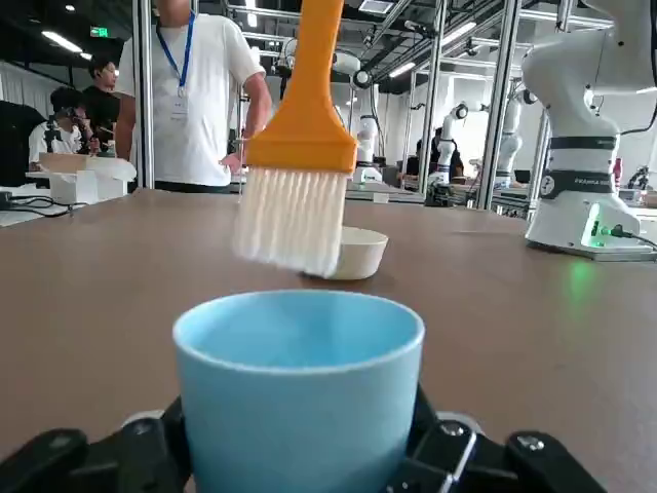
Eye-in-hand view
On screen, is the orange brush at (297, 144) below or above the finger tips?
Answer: Above
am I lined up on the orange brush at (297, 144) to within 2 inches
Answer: No
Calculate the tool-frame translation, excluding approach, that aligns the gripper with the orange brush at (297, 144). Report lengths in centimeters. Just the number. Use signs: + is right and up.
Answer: [-1, 10]
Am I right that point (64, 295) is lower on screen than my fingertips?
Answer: No
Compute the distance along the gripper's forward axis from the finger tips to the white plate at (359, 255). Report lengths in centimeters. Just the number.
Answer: 29
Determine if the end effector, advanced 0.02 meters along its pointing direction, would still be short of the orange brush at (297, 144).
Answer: Yes
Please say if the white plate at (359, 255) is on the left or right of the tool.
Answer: right
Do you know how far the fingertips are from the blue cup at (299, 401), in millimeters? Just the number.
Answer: 71
